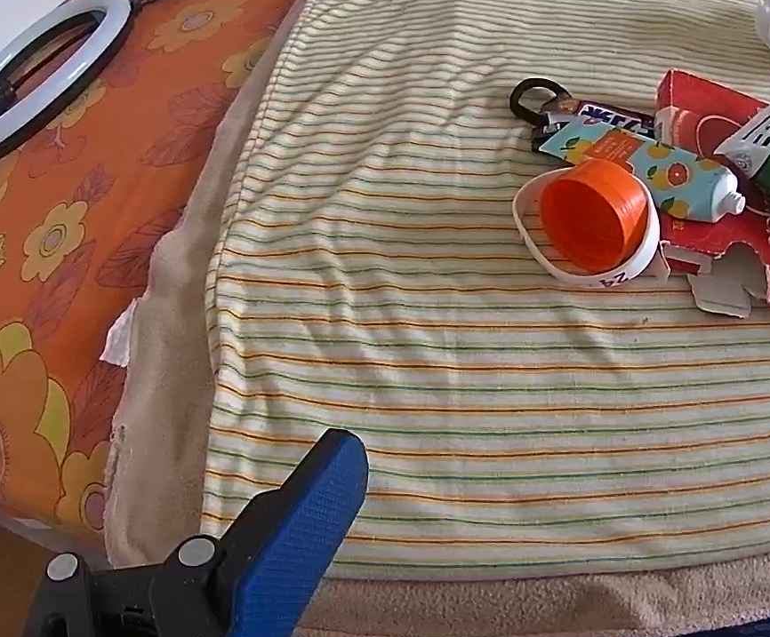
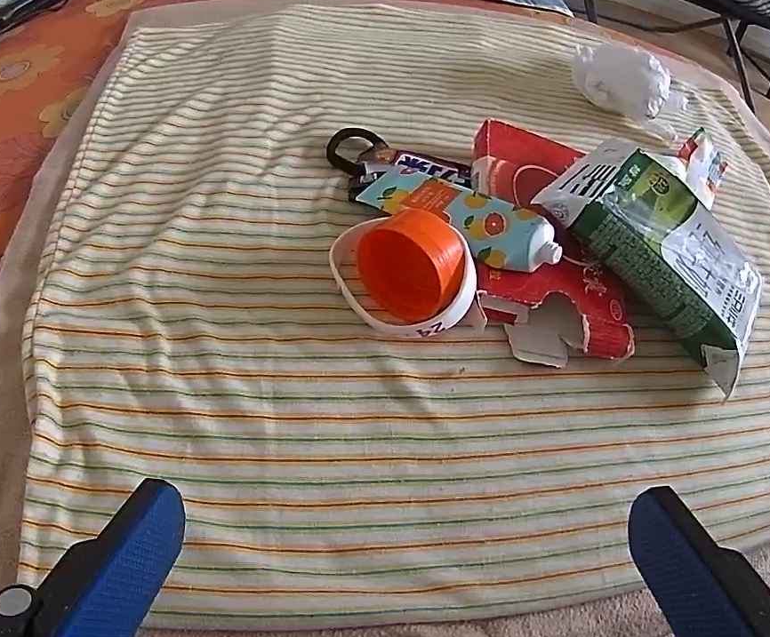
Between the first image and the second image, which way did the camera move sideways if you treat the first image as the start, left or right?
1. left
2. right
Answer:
2.
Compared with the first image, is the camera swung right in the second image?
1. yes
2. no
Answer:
1.
